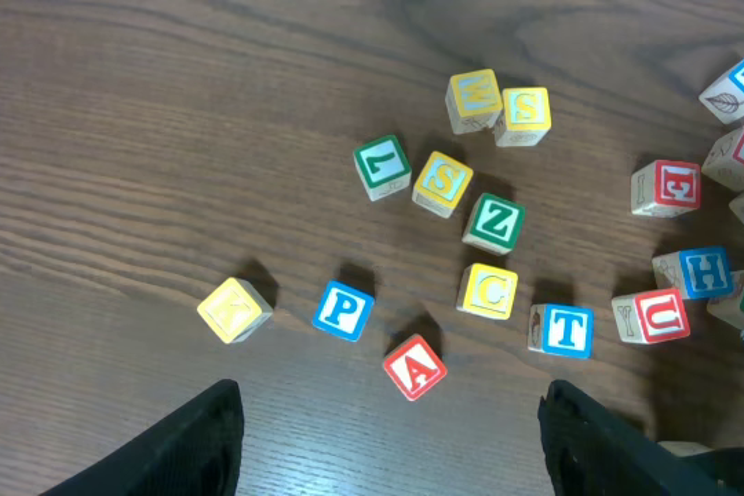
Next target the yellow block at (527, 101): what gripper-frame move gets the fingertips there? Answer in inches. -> right by 3.7in; up by 1.2in; forward by 9.5in
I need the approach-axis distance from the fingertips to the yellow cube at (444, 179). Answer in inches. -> roughly 8.3in
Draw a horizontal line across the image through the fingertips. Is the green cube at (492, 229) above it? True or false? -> true
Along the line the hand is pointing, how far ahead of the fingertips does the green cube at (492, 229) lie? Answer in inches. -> roughly 7.5in
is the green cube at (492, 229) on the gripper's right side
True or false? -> true
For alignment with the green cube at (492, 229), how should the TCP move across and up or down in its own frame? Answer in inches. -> right by 2.6in; down by 1.7in
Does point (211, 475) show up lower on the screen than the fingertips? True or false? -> true
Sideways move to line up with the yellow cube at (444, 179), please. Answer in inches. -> right by 1.5in
